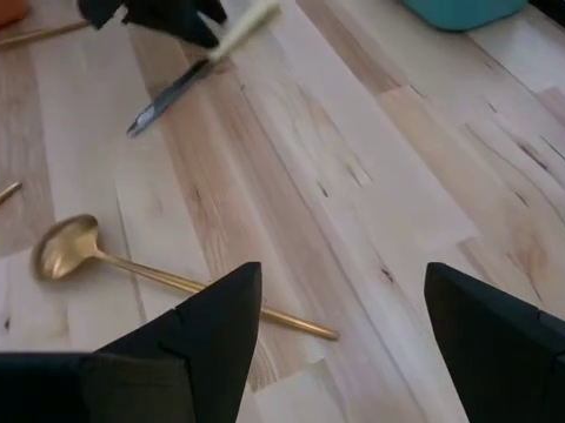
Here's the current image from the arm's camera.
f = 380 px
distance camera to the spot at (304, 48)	14.4 inches
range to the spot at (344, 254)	9.8 inches
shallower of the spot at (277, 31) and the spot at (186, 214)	the spot at (186, 214)
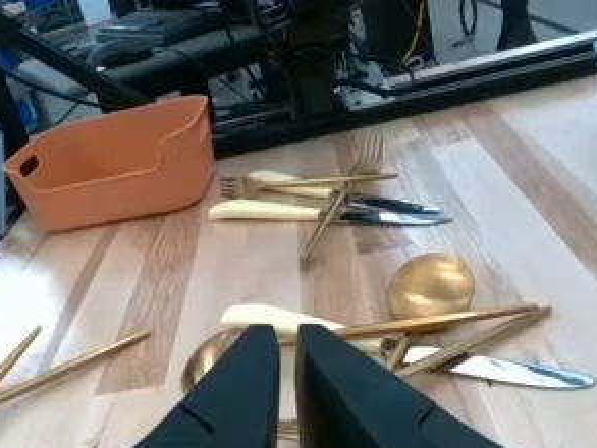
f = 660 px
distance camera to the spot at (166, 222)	24.2 inches
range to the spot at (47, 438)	14.6 inches
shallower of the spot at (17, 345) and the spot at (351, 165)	the spot at (17, 345)
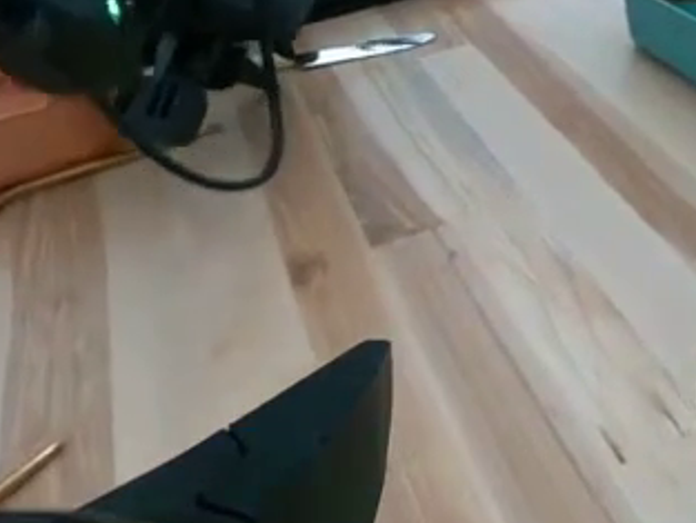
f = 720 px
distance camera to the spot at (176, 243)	16.3 inches
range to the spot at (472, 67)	19.5 inches
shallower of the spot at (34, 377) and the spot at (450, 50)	the spot at (34, 377)
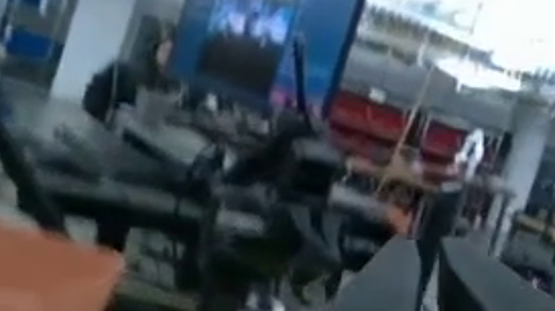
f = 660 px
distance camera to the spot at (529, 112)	188.4 inches
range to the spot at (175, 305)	33.2 inches
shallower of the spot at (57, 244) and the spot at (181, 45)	the spot at (57, 244)
